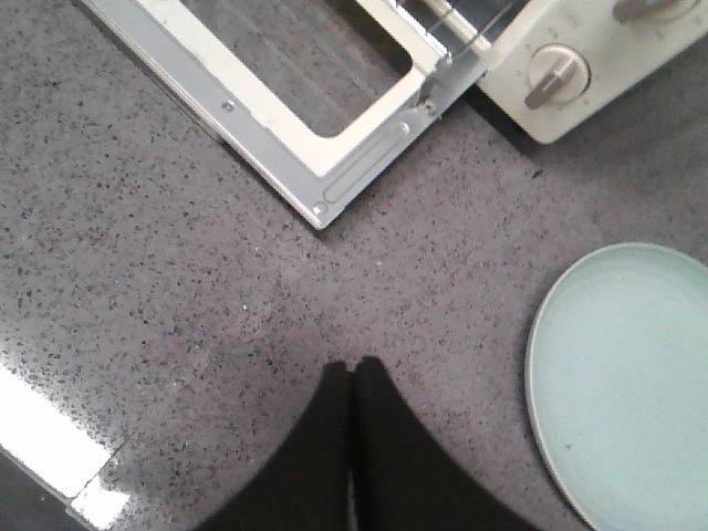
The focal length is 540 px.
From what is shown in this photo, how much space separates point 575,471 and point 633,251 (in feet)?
0.490

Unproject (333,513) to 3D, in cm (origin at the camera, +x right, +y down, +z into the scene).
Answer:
(-0.3, 3.0, 6.4)

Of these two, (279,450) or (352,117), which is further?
(352,117)

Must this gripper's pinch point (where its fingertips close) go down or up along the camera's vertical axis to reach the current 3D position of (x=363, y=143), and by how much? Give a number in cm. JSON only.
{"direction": "up", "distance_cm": 9.7}

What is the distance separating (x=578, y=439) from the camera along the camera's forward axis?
0.338 metres

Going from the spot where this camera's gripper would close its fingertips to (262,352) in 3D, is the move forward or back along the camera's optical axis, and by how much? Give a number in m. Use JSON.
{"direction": "forward", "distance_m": 0.181}

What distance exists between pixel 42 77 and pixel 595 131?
38.2cm

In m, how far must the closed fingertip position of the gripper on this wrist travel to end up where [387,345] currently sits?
0.206

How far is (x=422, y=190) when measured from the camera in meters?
0.362

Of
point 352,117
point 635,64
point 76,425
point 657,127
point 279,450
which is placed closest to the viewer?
point 279,450

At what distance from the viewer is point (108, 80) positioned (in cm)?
31.7

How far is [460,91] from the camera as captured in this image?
1.129 ft

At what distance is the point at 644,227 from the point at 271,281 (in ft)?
0.936

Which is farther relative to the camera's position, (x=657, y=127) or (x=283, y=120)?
(x=657, y=127)

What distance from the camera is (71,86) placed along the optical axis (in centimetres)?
30.9

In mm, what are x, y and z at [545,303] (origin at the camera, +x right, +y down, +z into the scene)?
(115, 30, 332)

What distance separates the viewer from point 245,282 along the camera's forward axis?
1.005 feet

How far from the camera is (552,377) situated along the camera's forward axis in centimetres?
34.5

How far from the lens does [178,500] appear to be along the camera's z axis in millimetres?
265

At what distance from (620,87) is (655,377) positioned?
19.6 centimetres

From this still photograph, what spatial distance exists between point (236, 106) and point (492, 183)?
0.602 feet

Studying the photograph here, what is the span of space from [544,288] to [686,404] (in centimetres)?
12.4

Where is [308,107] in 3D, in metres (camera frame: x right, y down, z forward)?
(-0.033, -0.095, 0.351)

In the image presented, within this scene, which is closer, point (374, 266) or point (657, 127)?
point (374, 266)

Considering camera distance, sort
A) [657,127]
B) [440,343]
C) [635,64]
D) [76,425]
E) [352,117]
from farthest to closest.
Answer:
[657,127] → [352,117] → [440,343] → [635,64] → [76,425]

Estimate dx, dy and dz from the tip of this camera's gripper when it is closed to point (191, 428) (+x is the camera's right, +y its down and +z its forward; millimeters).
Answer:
(-85, 56, 159)

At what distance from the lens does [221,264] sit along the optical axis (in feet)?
1.001
